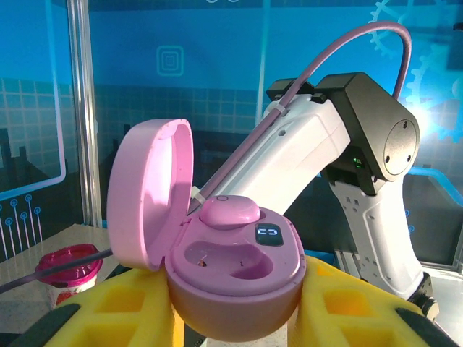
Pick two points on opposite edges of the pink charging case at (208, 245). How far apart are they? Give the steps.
Actual size ≈ 5.8 cm
Opposite edges: (116, 155), (285, 321)
Apparent size = √((285 - 116)² + (321 - 155)²) = 237 px
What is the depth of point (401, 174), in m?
0.25
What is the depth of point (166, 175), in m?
0.10
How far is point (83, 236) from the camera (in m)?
0.77
